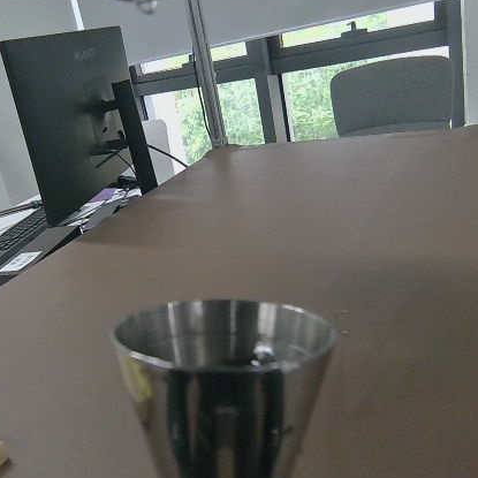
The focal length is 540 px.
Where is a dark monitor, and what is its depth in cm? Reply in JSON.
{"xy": [68, 77], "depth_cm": 102.3}
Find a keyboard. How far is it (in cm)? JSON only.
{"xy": [2, 249], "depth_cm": 122.3}
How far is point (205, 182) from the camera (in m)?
1.115
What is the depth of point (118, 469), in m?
0.412
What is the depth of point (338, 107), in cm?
224.4
